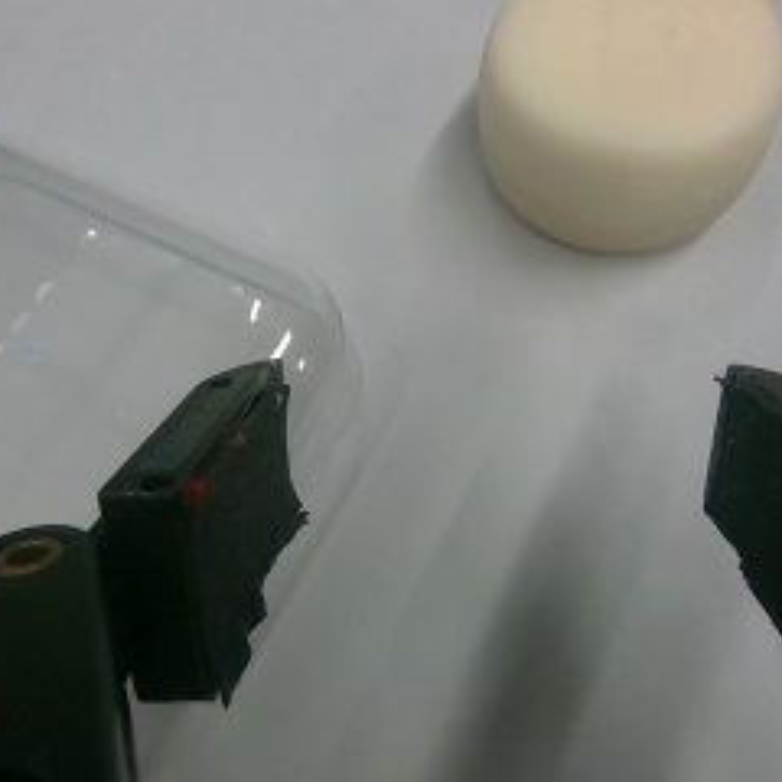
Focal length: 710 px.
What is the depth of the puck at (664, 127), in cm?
14.3
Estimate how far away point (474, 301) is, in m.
0.165
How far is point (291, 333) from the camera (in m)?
0.164
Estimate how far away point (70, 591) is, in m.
0.061
